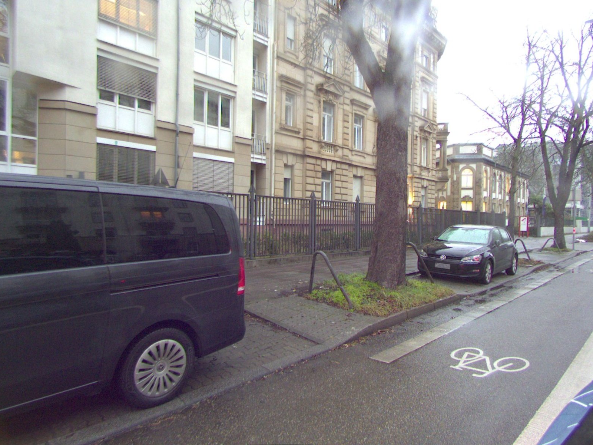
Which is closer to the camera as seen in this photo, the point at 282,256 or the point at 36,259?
the point at 36,259

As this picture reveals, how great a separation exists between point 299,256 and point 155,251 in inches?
332

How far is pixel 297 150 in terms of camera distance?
19.5 meters

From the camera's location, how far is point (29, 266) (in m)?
2.45

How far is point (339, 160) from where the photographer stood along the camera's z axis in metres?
22.1

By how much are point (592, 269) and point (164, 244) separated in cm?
1428

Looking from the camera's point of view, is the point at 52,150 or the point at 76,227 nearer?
the point at 76,227

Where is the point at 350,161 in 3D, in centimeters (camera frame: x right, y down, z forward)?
(330, -363, 2264)

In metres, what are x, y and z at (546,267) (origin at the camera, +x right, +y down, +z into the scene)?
(8.66, 1.50, 12.97)

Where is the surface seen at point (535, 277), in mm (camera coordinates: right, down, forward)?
(6740, 1493, 10553)

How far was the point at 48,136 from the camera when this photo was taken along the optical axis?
11.9 meters

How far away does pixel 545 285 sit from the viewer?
9.12 meters

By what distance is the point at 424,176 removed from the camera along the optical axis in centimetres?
2996

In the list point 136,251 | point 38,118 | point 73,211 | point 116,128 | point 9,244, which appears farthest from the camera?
point 116,128

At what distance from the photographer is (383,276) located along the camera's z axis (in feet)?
23.4

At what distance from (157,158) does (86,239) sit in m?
12.4

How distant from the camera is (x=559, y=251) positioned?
19198mm

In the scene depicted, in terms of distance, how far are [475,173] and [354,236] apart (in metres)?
32.1

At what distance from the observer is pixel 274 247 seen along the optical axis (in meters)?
11.1

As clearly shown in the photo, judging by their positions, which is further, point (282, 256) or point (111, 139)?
point (111, 139)

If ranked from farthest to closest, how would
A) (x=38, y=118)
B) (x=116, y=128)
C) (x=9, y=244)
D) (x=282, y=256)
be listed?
1. (x=116, y=128)
2. (x=38, y=118)
3. (x=282, y=256)
4. (x=9, y=244)

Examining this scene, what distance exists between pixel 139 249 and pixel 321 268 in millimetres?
7442

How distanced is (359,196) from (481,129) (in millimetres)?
5329
